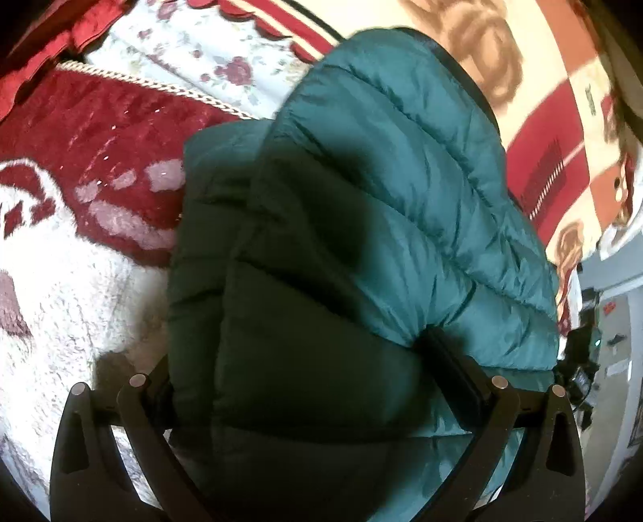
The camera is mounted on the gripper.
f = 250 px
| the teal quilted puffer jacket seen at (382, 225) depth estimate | 8.3 cm |
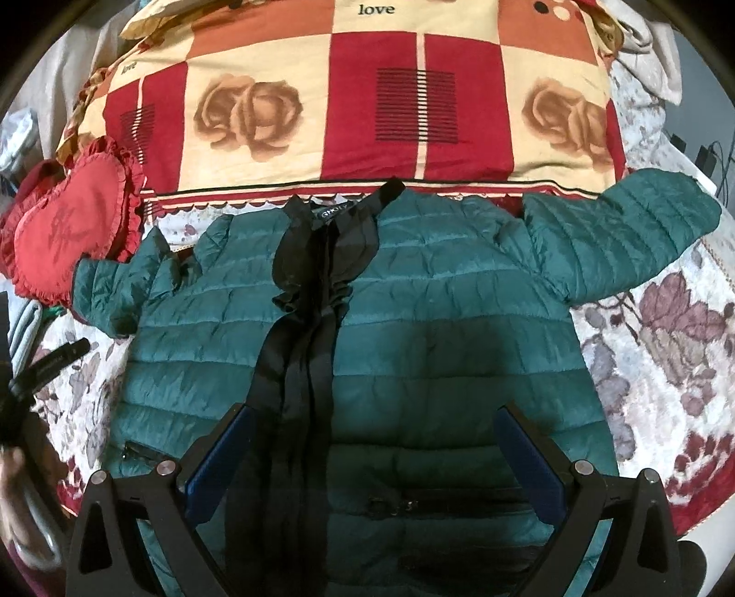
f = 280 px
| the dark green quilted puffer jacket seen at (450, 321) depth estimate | 21.7 cm |
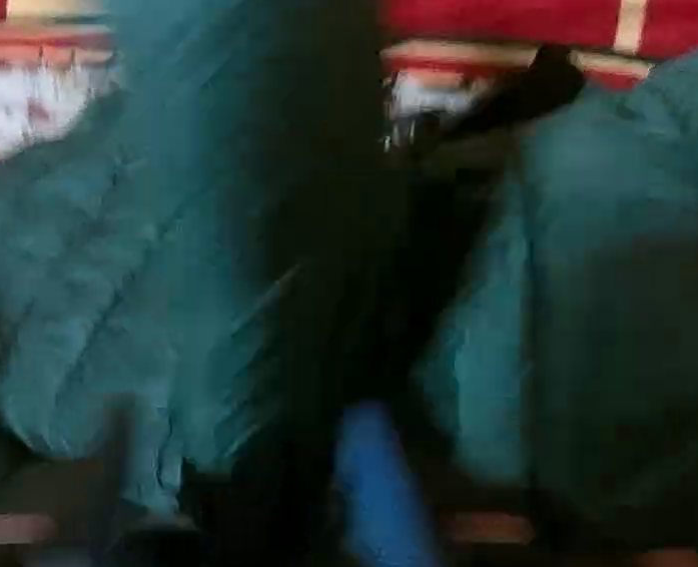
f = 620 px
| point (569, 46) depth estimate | 28.3 cm |
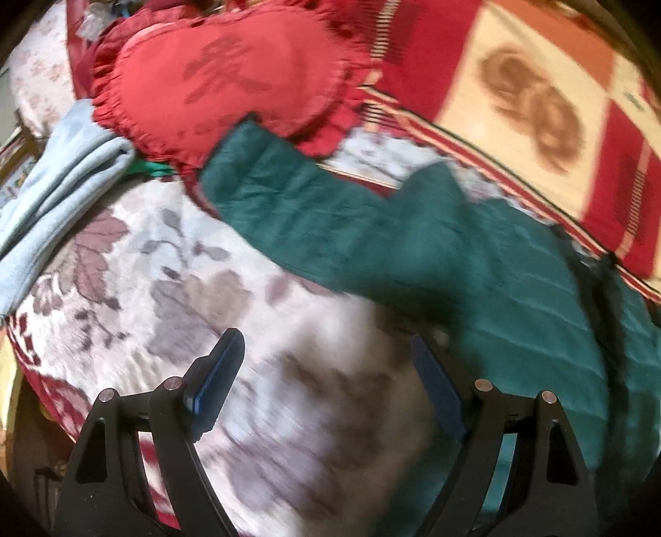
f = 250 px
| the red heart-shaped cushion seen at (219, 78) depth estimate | 27.8 cm |
